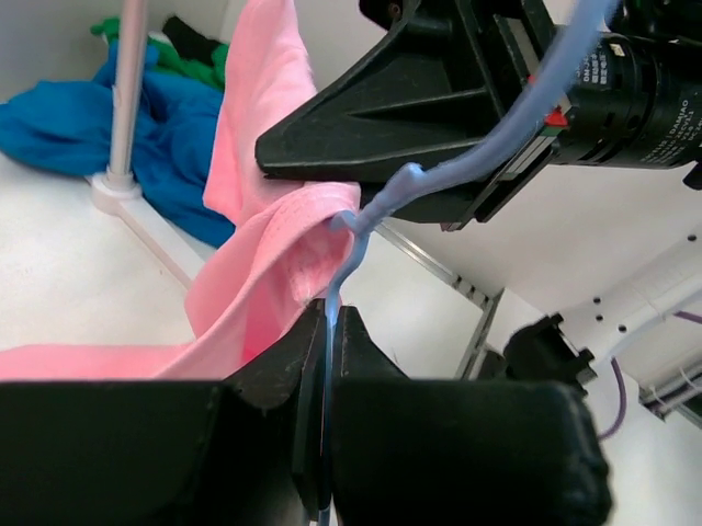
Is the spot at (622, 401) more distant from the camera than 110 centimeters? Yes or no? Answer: No
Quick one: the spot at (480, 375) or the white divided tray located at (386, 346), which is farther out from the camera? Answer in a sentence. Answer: I don't see any white divided tray in this image.
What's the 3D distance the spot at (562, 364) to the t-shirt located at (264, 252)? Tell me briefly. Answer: Estimated: 39.0 centimeters.
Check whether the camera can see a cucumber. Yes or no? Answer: No
